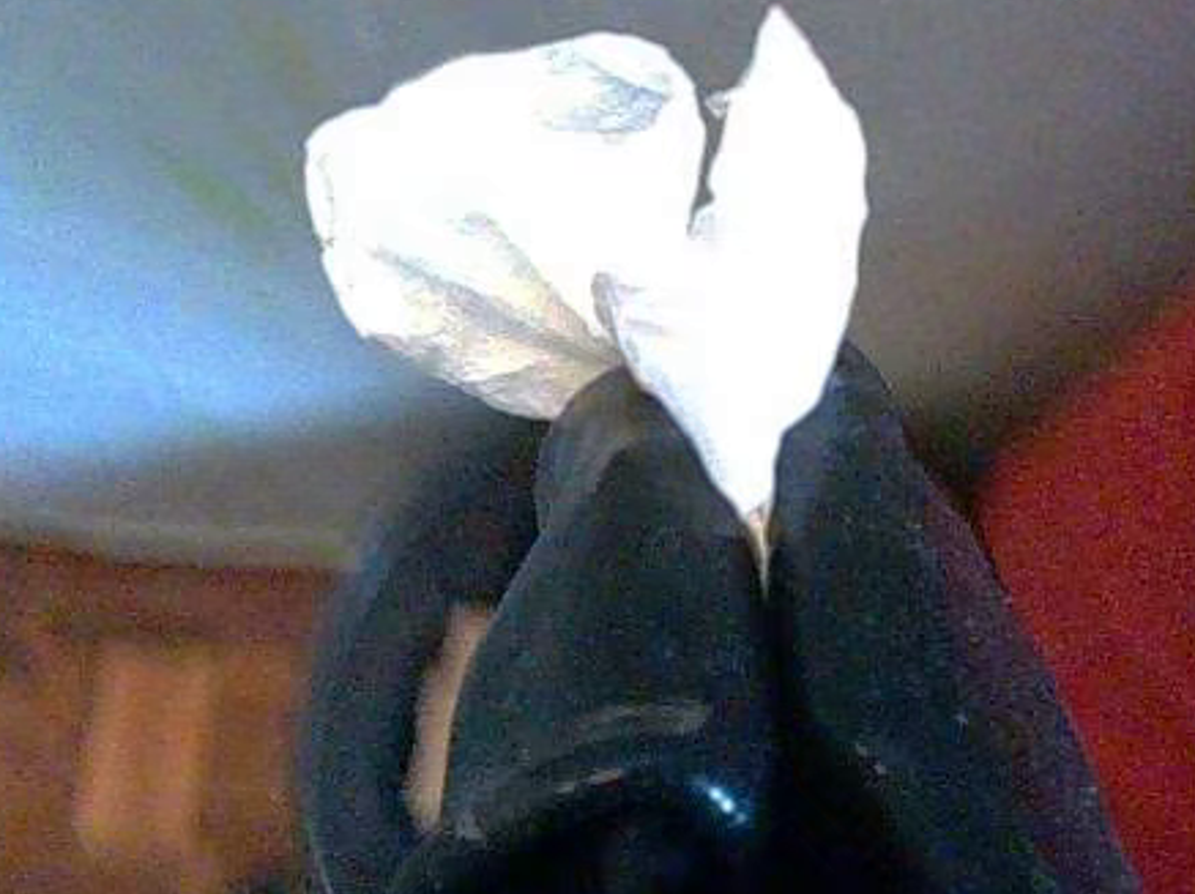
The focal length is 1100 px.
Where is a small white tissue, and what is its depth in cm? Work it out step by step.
Pixel: (515, 236)
Edge pixels: (501, 405), (664, 53)
Size in pixels = sqrt((664 - 501)^2 + (405 - 53)^2) = 388 px
True size: about 3.2 cm
Distance from the camera = focal length * true size / size in pixels = 1100 * 3.2 / 388 = 9.1 cm
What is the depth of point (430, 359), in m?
0.10
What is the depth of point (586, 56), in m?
0.09
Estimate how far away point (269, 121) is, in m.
0.27
